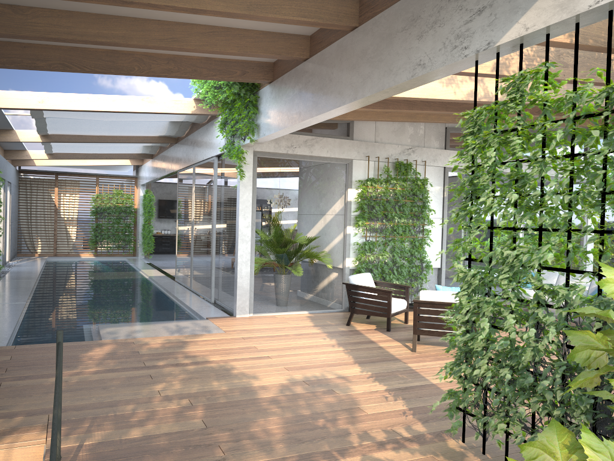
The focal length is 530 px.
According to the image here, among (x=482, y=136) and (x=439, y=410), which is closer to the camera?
(x=482, y=136)

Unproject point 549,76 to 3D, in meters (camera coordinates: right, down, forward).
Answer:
(1.47, -0.93, 3.22)

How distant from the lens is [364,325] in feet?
26.4

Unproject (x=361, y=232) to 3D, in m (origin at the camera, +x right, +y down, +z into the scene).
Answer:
(0.95, 0.04, 9.24)

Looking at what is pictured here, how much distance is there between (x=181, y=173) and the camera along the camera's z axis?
41.7 feet

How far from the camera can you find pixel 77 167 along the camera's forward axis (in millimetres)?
19784

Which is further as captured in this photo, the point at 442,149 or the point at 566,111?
the point at 442,149

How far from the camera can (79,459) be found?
3.39 m

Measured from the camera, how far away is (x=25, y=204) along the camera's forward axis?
1967 centimetres

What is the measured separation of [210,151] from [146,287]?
13.1ft

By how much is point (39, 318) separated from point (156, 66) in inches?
177

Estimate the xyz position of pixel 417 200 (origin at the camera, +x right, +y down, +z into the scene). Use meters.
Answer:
(1.99, -0.54, 9.61)

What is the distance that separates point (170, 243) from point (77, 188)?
4321mm

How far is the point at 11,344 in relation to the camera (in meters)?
6.62

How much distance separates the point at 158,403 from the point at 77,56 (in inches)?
162

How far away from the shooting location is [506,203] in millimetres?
3327

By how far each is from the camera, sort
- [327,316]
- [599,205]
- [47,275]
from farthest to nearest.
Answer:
[47,275], [327,316], [599,205]

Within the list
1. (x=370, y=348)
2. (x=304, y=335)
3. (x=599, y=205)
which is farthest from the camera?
(x=304, y=335)

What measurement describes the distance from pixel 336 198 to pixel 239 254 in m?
1.96

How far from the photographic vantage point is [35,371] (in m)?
5.22

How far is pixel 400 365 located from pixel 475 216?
8.84 ft

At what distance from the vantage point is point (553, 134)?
2996 mm
